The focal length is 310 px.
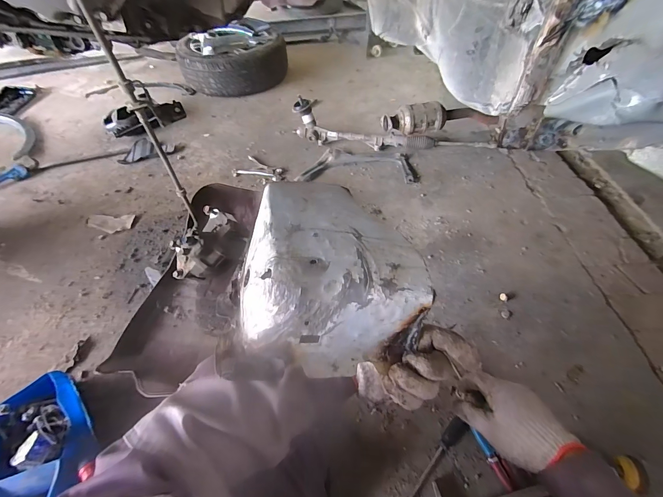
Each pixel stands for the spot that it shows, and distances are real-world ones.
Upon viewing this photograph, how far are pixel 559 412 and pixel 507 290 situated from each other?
0.353 meters

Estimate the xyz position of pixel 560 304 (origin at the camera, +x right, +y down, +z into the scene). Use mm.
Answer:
(715, 174, 959)

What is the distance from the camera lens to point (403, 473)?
72.5 cm

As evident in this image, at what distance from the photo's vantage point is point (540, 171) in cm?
133.5

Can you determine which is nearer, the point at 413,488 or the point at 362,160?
the point at 413,488

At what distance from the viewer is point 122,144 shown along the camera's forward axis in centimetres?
160.8

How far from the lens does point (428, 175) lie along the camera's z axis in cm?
136.1

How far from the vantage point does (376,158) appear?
4.773 ft

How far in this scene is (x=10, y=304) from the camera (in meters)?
1.018

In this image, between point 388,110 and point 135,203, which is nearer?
point 135,203

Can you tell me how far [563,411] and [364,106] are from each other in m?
1.588

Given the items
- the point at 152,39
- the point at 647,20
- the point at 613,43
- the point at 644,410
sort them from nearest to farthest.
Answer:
the point at 647,20 < the point at 613,43 < the point at 152,39 < the point at 644,410

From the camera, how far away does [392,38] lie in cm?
46.1

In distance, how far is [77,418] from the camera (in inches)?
29.10

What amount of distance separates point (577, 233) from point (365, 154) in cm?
92.9

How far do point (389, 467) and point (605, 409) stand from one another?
22.99 inches

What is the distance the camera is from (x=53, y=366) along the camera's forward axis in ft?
2.899

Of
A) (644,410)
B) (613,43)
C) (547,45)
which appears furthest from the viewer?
(644,410)

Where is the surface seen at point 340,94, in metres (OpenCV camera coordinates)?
(0.050, -0.900, 1.794)

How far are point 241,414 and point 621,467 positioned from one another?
895 mm

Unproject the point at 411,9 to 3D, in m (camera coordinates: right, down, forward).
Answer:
(0.111, -0.332, 0.428)

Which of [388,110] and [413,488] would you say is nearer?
[413,488]

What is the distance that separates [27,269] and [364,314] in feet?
4.572
